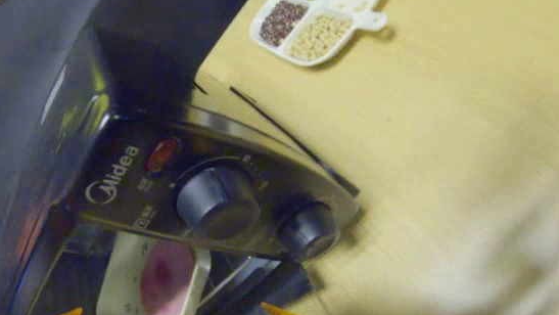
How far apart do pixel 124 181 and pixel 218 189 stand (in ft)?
0.117

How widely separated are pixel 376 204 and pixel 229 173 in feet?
0.501

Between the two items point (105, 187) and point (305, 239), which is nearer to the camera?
point (105, 187)

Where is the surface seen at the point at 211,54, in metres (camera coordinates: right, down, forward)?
(-0.095, -0.180, 0.476)

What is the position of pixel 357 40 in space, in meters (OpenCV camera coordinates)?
(0.086, -0.130, 0.305)

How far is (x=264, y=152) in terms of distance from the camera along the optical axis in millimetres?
140

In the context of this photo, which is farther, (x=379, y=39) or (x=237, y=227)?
(x=379, y=39)

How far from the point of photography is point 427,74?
24.8 cm

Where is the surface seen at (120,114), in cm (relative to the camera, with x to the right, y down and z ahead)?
(-5.0, -1.7, 9.5)

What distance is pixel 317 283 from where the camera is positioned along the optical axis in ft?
0.803

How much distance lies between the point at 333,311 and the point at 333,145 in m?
0.153

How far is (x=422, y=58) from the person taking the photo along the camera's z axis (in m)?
0.254

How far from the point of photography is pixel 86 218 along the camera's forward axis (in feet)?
0.346

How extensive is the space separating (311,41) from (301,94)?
2.58 inches

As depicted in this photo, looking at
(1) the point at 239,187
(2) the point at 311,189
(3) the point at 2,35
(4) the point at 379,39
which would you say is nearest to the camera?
(1) the point at 239,187

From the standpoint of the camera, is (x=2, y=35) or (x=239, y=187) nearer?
(x=239, y=187)

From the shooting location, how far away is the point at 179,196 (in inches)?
4.85

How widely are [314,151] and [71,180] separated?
8.90 inches

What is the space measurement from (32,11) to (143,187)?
1.674 ft

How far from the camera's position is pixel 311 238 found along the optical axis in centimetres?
17.3

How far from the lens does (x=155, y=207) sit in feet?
0.395

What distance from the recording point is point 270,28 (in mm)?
377

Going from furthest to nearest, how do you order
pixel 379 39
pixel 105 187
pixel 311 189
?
pixel 379 39 → pixel 311 189 → pixel 105 187
